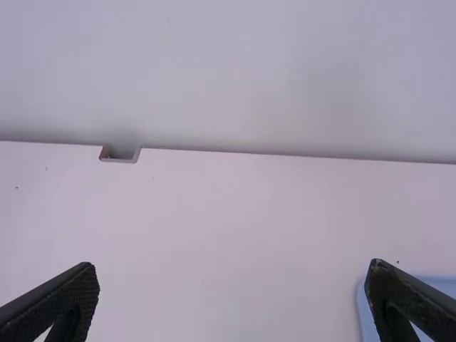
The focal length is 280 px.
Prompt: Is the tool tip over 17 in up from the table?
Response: Nope.

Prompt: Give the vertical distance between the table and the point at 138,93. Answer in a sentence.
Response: Measured up from the table, the point at 138,93 is at 3.8 in.

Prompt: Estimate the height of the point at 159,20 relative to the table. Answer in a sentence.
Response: Relative to the table, the height of the point at 159,20 is 7.9 in.

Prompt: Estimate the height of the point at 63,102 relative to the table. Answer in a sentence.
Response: Relative to the table, the height of the point at 63,102 is 2.8 in.

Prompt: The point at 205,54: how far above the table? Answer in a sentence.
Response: Relative to the table, the height of the point at 205,54 is 6.3 in.

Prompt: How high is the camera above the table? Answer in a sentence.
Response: The camera is 14.2 in above the table.

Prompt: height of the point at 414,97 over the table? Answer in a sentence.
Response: Measured up from the table, the point at 414,97 is at 4.5 in.

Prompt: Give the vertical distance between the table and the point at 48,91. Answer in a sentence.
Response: Measured up from the table, the point at 48,91 is at 3.6 in.

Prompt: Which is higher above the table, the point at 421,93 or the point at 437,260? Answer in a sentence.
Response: Of the point at 421,93 and the point at 437,260, the point at 421,93 is higher.

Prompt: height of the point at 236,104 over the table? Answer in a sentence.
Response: Relative to the table, the height of the point at 236,104 is 3.3 in.

